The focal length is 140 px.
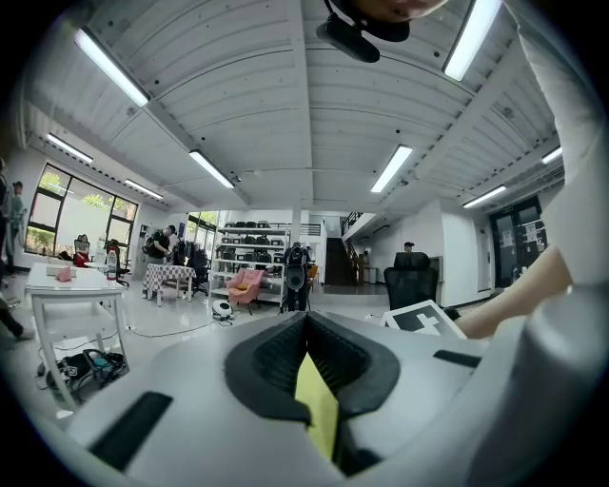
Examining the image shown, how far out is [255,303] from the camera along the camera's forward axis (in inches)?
125.60

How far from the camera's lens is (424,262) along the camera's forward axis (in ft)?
3.571

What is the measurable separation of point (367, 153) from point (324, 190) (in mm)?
1467

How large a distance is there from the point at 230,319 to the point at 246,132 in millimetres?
2976

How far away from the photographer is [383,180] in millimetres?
2116

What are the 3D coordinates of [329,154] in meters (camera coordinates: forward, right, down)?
(2.171, 0.424, -1.478)

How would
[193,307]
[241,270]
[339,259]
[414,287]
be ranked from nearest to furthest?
1. [414,287]
2. [193,307]
3. [241,270]
4. [339,259]

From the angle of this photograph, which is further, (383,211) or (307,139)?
(383,211)

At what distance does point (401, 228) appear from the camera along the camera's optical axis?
431.1 centimetres

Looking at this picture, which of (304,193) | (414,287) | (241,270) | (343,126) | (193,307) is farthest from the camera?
(304,193)

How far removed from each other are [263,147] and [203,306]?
3.195m

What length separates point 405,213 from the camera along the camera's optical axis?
143.25 inches

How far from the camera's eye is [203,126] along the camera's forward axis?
150.6cm

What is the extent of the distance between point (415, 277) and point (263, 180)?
10.521 feet

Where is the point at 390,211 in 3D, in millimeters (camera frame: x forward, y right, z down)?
(3722, 2469, -894)

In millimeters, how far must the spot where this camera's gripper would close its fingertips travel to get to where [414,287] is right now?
1383

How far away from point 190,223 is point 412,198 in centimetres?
747.4

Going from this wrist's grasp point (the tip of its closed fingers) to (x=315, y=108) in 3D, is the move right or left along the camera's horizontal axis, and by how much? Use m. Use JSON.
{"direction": "right", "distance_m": 0.127}

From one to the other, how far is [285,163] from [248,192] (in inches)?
63.22

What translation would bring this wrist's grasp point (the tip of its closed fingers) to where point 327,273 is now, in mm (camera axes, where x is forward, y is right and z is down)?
(4705, 792, 996)

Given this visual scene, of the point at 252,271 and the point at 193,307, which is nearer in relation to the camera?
the point at 193,307

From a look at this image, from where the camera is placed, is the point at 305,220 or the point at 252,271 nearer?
the point at 252,271

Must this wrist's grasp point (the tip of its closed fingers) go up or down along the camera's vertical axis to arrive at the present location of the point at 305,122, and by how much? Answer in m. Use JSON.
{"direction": "up", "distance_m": 1.483}

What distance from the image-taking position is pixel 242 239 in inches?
138.96

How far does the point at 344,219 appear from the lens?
5263 mm

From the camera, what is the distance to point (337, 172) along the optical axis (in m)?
2.643

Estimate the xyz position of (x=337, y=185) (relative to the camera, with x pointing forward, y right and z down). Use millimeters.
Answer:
(3090, 746, -1312)
